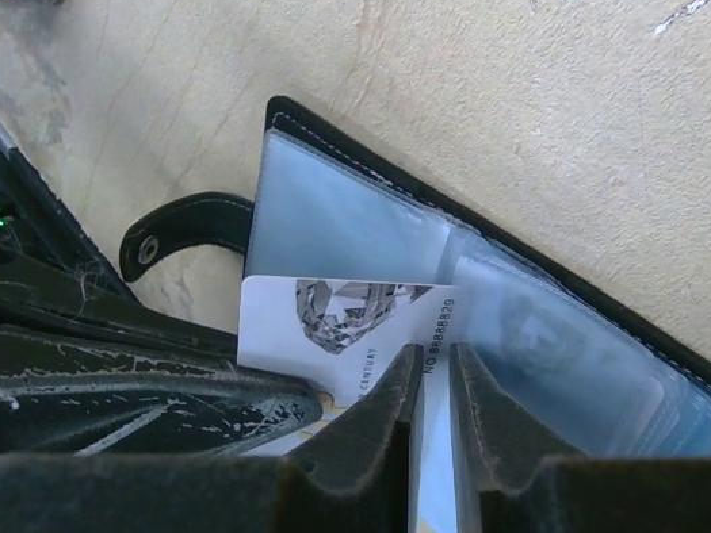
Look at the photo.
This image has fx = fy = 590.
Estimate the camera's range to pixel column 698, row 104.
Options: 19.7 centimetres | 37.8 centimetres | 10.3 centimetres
10.3 centimetres
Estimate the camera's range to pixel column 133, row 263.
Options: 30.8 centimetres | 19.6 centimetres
19.6 centimetres
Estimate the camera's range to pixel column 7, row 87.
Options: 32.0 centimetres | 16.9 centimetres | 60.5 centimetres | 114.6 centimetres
32.0 centimetres
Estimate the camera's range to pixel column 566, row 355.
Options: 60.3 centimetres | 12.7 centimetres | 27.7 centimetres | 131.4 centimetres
12.7 centimetres
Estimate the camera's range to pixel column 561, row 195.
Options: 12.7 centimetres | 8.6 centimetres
12.7 centimetres
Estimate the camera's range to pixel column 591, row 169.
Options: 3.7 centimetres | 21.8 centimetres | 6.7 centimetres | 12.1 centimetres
12.1 centimetres
